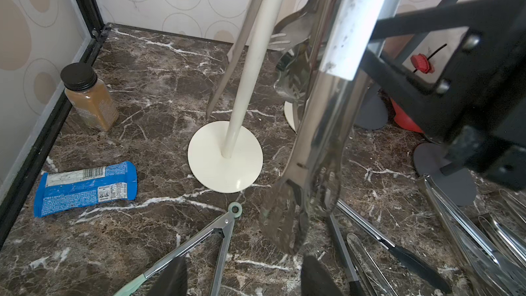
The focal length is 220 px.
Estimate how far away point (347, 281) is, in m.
0.341
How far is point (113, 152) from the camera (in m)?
0.379
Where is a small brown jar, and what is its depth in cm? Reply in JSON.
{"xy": [86, 89], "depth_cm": 32.1}
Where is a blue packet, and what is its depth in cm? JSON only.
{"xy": [81, 188], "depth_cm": 32.8}
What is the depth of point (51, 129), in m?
0.413
